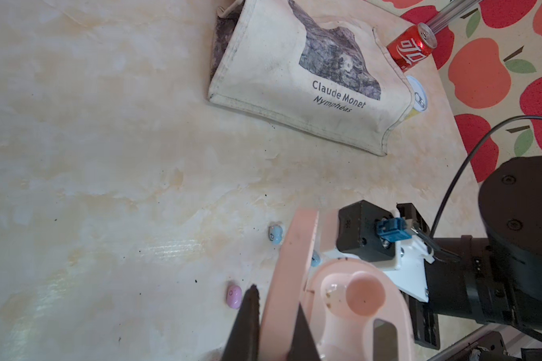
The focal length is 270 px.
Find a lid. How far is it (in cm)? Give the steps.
Position in the image: (424, 31)
Edge pixels: (418, 23), (436, 46)
Apparent size = √((436 - 418)² + (46 - 23)²) = 29 px
Actual size ≈ 5.5 cm
Distance = focal length · actual size / apparent size = 270 · 5.5 / 29 = 51.2 cm
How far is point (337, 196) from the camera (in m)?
0.42
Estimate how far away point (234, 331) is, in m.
0.07
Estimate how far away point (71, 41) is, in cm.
30.2
